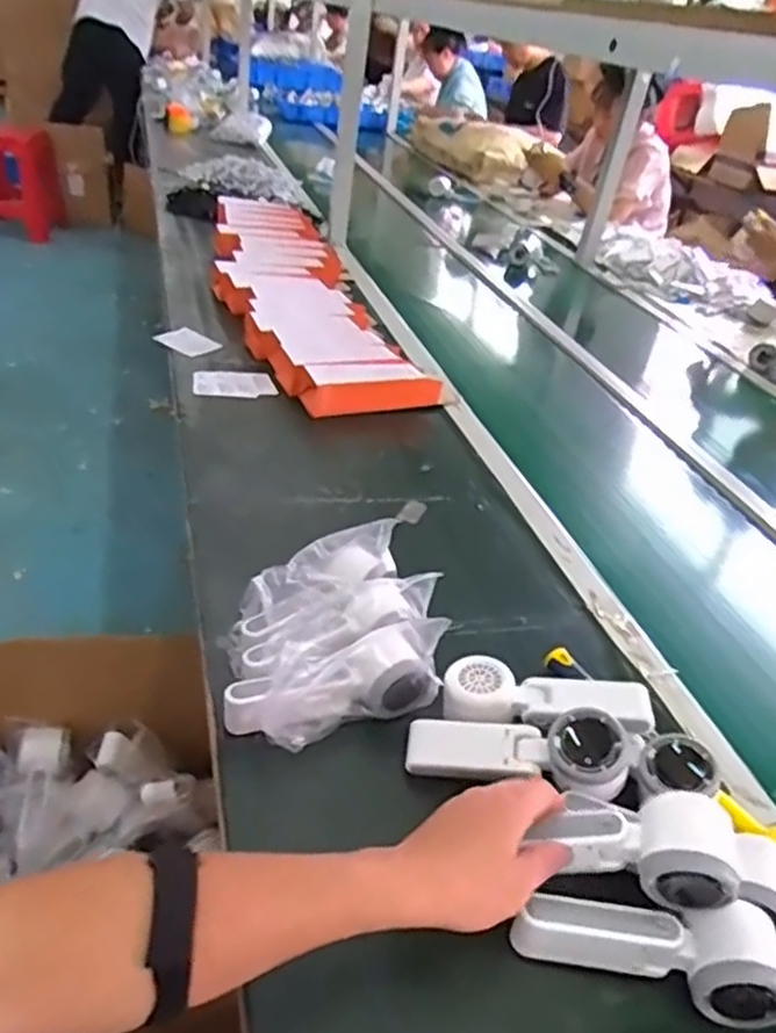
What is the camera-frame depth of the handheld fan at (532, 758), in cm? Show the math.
Edge pixels: (408, 732), (630, 761)
Physical span across the line of sight ≈ 17.6 cm
Span in pixels = sqrt((630 - 408)^2 + (761 - 732)^2) = 224 px
Focal length ≈ 760 px
Depth = focal length * physical span / span in pixels = 760 * 17.6 / 224 = 59.7 cm
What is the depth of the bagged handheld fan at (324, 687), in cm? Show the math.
Edge pixels: (223, 704), (448, 627)
Physical span across the line of sight ≈ 19.6 cm
Span in pixels = sqrt((448 - 223)^2 + (704 - 627)^2) = 238 px
Depth = focal length * physical span / span in pixels = 760 * 19.6 / 238 = 62.6 cm
